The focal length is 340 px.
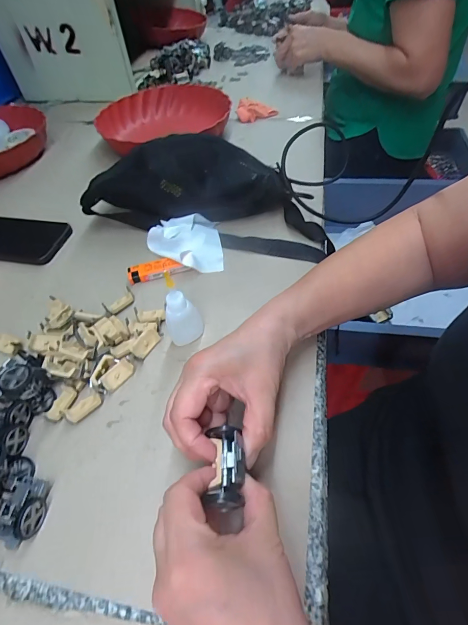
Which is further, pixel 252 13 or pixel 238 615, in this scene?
pixel 252 13

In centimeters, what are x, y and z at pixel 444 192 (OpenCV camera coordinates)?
(18.7, -10.6, 30.3)

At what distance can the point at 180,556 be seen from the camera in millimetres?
165

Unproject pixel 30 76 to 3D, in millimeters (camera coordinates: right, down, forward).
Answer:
(-511, -590, 857)

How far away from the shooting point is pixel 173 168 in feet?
1.374

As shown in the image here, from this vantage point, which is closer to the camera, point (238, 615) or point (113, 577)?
point (238, 615)

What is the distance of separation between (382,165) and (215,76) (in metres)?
0.465

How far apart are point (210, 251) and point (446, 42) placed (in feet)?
2.091

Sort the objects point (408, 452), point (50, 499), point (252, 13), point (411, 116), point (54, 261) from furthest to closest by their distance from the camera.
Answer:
point (252, 13) > point (411, 116) > point (54, 261) > point (408, 452) > point (50, 499)

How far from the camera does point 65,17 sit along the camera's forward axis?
101.9cm

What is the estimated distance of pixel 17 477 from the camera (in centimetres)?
27.2

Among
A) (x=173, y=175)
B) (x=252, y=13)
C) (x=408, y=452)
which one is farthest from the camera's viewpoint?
(x=252, y=13)

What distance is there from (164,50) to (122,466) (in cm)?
104.9

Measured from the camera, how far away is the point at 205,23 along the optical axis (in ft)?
3.666

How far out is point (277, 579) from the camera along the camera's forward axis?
6.97 inches

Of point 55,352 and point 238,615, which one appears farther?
point 55,352

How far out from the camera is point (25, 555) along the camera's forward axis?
0.249 metres

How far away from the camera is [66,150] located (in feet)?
2.225

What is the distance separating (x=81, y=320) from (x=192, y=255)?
0.486ft

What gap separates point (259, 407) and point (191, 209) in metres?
0.296

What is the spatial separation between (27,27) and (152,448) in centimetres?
97.0

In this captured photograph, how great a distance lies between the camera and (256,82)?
0.857m

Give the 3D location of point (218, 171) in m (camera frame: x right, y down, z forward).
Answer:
(-0.019, -0.176, 0.427)
